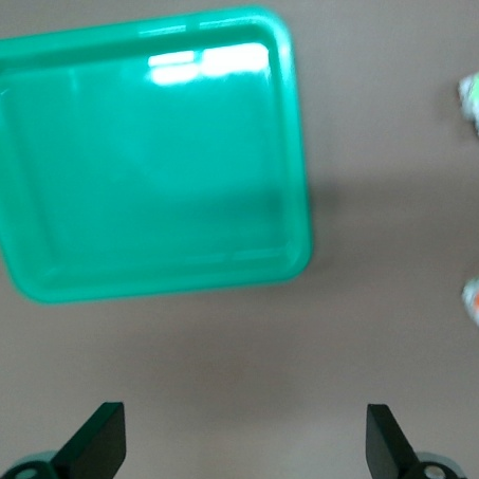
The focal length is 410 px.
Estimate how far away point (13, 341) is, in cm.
50.4
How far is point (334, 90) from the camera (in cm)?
40.4
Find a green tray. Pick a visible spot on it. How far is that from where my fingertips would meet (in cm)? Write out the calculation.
Where the fingertips would meet: at (247, 413), depth ~ 16.4 cm
Green tray: at (134, 148), depth ~ 42.5 cm
Forward = object depth - fingertip depth = 42.5 - 16.4 = 26.1 cm
Right of the fingertips ~ -13.3 cm
Down from the fingertips ~ -17.7 cm
Total distance = sqrt(forward**2 + right**2 + down**2) = sqrt(26.1**2 + (-13.3)**2 + (-17.7)**2) = 34.2 cm
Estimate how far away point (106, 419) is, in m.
0.14
